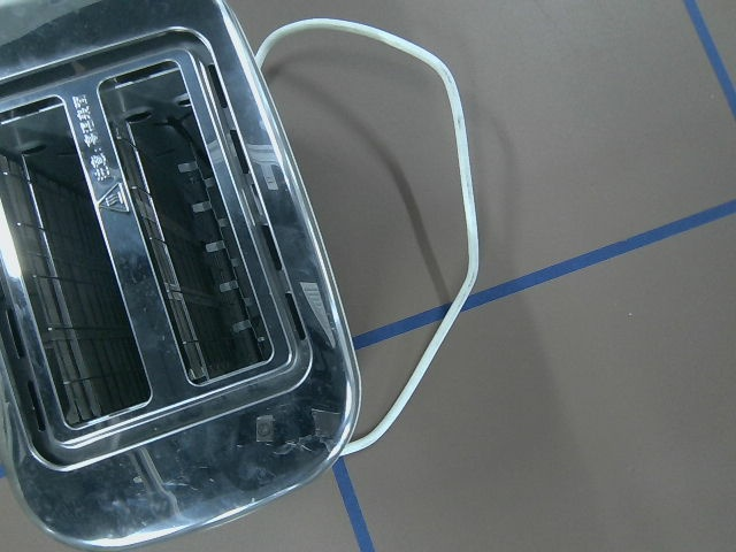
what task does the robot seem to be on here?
Probably something with the toaster

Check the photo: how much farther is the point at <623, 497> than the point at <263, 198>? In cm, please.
17.0 centimetres

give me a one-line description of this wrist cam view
A shiny two-slot toaster seen from above with a pale cord looping beside it, on a brown surface marked with blue lines.

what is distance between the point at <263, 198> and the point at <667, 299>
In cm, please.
34.0 centimetres

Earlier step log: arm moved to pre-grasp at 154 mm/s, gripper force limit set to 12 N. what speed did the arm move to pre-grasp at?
154 mm/s

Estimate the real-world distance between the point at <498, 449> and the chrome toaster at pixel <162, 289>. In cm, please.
28.4 centimetres

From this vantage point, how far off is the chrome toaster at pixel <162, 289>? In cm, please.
22.6 centimetres

